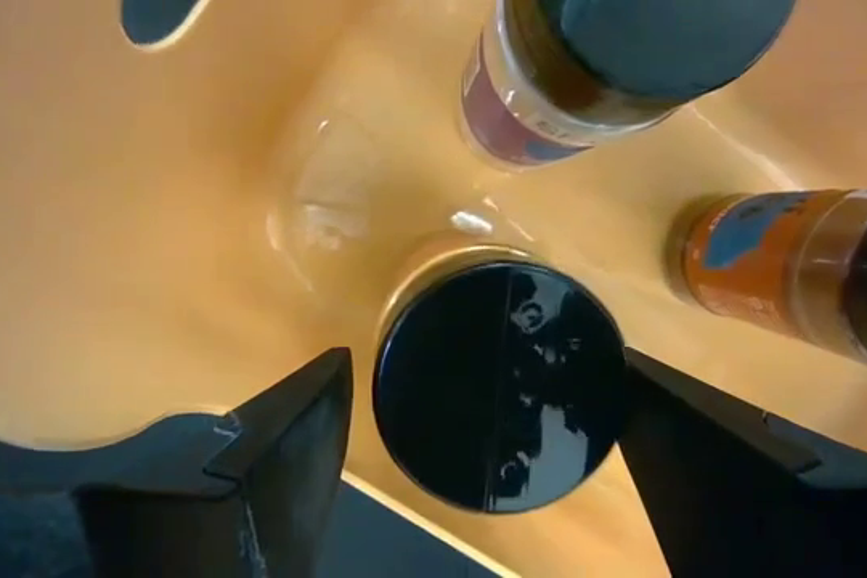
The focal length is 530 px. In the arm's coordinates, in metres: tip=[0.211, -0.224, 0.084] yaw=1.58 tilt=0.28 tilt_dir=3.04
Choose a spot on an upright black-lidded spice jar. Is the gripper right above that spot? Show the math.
Upright black-lidded spice jar: at (496, 386)
Spot straight below the gripper: (493, 373)
Gap right in the image ≈ -0.001 m
Gap up in the image ≈ 0.001 m
Image right, in the arm's axes = (cos(yaw), sin(yaw)) = (cos(1.58), sin(1.58)) = (-0.009, 1.000)
Image up, in the arm's axes = (-sin(yaw), cos(yaw)) = (-1.000, -0.009)
Move = gap right × image right + gap up × image up = -0.001 × (-0.009, 1.000) + 0.001 × (-1.000, -0.009) = (-0.001, -0.001) m
New position = tip + move = (0.211, -0.224) + (-0.001, -0.001) = (0.210, -0.225) m
Length of the move = √((-0.001)² + (-0.001)²) = 0.001 m
Lined up (within 0.02 m)? 0.001 < 0.02, so yes
